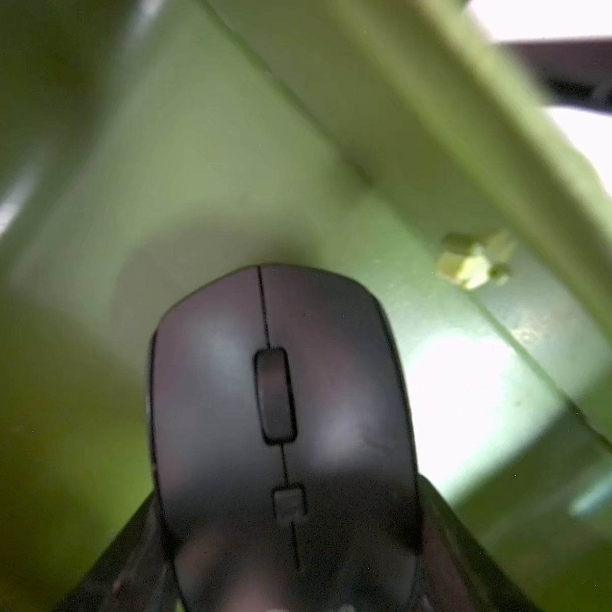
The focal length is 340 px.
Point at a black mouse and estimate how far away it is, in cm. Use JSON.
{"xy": [283, 440], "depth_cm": 7.2}
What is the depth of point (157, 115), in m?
0.100
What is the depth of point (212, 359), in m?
0.074
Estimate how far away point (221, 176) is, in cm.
10.2
